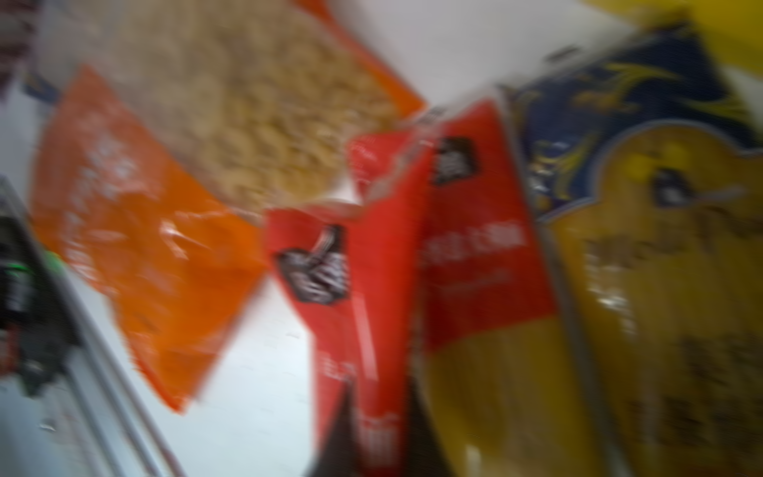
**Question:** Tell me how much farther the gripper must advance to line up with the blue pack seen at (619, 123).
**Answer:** 55 millimeters from the fingertips.

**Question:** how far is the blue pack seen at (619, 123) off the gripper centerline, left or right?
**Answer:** I'd say 100 millimeters right.

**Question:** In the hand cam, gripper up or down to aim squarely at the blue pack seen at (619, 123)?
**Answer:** Go up to aim at the blue pack seen at (619, 123).

